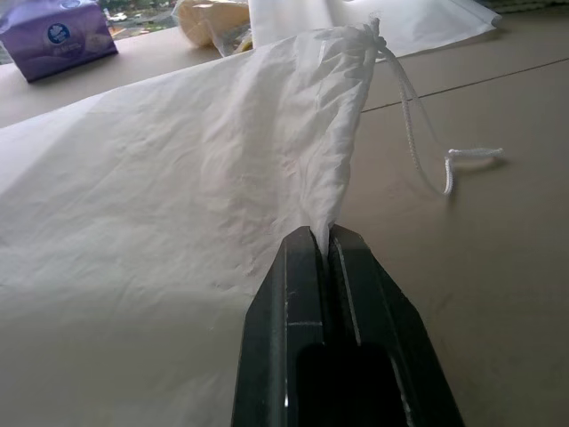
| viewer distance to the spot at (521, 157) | 18.7 centimeters |
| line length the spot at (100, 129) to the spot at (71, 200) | 3.6 centimeters |
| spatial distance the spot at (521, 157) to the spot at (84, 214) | 21.2 centimeters |
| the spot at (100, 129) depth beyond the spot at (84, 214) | 2.2 centimeters |
